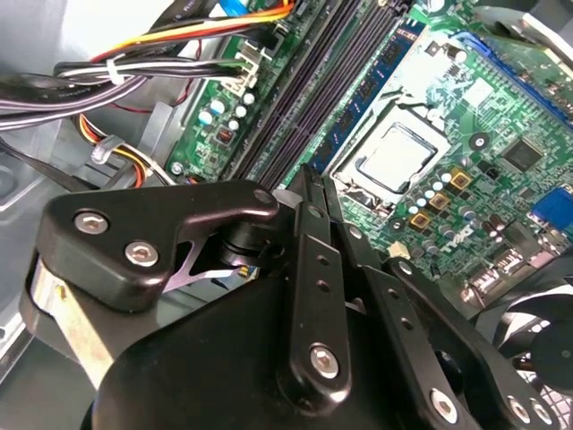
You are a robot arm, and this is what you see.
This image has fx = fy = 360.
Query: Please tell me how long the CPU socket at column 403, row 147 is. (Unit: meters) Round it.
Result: 0.07m
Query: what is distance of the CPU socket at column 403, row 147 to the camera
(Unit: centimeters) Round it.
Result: 21cm
